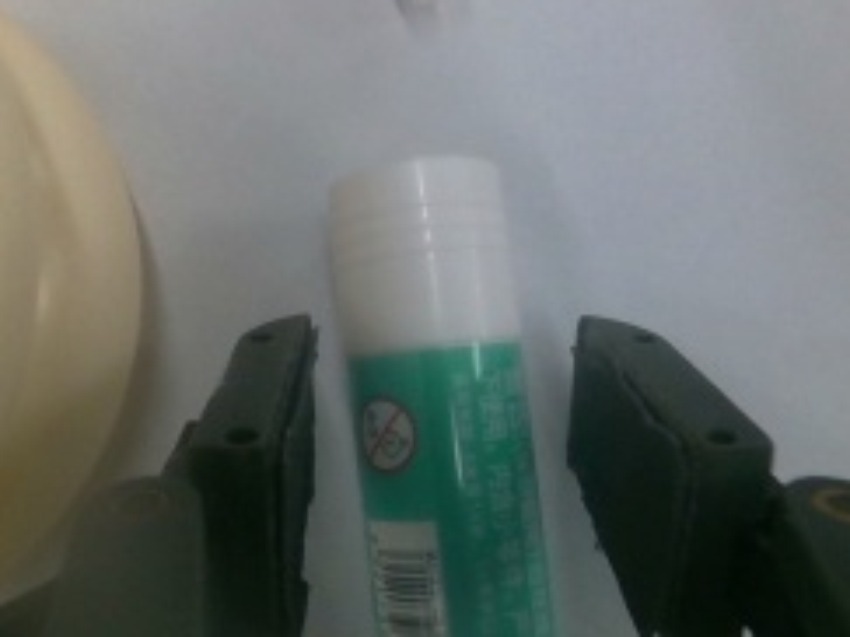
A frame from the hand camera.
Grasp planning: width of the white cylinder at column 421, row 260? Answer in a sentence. I'd estimate 0.9 in.
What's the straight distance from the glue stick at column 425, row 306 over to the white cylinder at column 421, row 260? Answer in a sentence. I get 0.2 in.
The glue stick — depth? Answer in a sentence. The glue stick sits about 3.8 in away.
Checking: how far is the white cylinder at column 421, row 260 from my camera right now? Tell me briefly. Around 3.9 in.
